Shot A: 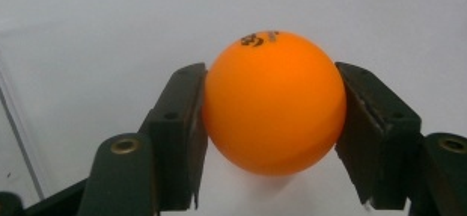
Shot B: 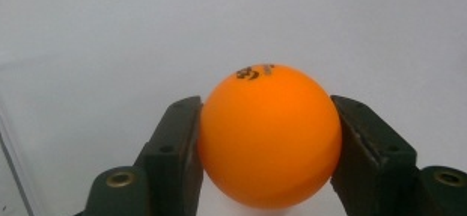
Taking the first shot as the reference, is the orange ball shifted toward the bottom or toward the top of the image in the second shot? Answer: toward the bottom
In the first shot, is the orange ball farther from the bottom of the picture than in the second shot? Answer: yes
